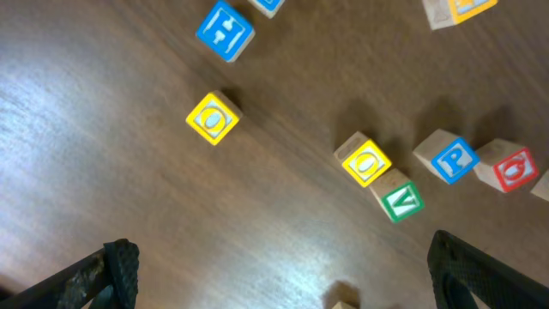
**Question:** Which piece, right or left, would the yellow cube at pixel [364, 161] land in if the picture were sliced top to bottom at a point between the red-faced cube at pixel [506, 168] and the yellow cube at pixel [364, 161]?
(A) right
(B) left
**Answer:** (B)

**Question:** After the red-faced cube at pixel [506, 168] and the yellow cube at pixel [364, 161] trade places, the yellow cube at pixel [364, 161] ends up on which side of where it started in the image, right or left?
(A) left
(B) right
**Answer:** (B)

